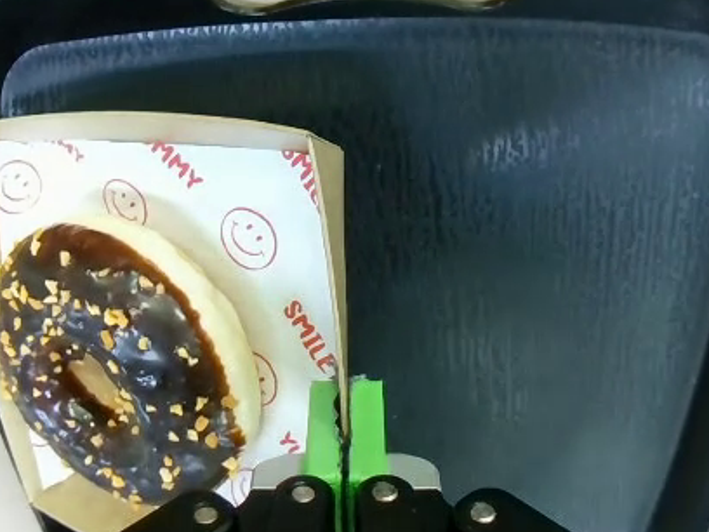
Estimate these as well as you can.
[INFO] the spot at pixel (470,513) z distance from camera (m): 0.097
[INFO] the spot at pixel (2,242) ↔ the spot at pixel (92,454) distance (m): 0.070
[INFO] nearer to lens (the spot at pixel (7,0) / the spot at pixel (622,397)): spot at pixel (7,0)
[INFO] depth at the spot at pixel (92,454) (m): 0.165
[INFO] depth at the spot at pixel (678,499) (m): 0.232
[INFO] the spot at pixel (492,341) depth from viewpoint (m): 0.211
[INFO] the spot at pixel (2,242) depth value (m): 0.173
